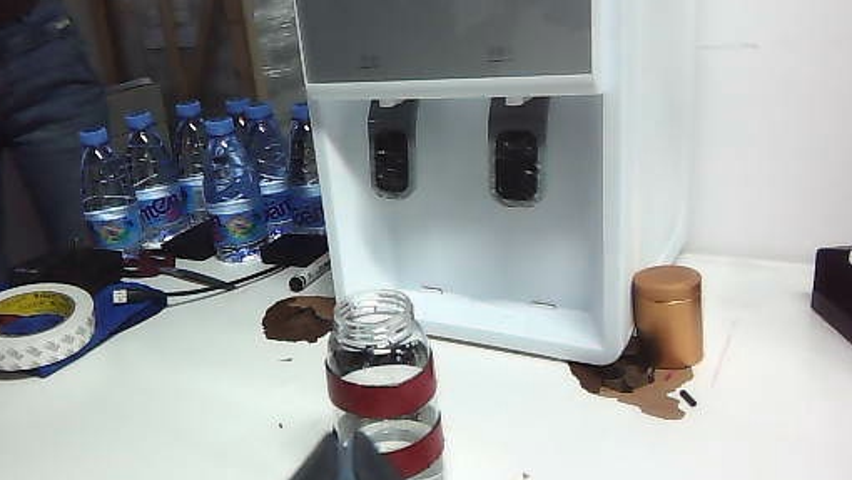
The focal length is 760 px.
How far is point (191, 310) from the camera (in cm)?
78.6
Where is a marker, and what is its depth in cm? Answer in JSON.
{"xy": [299, 278], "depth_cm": 79.2}
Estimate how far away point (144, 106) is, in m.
2.404
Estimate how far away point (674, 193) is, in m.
0.662
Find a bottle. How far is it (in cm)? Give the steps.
Pixel: (151, 169)
Opposite edges: (141, 112), (166, 240)
Span in pixels = sqrt((166 - 141)^2 + (240 - 112)^2) = 130 px
Physical span: about 16.7 cm
Depth = focal length * physical span / span in pixels = 760 * 16.7 / 130 = 97.6 cm
